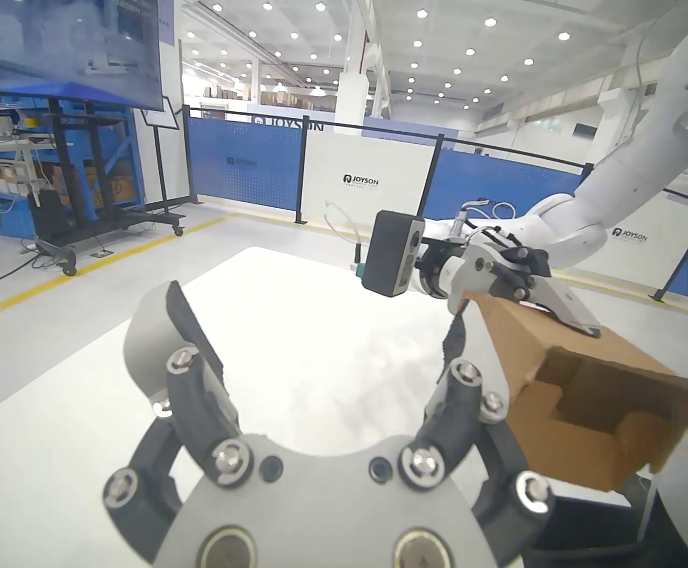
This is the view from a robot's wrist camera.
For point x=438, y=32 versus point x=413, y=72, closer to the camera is point x=438, y=32.
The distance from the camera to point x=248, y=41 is 13.9 ft.
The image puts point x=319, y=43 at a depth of 13.9 ft.
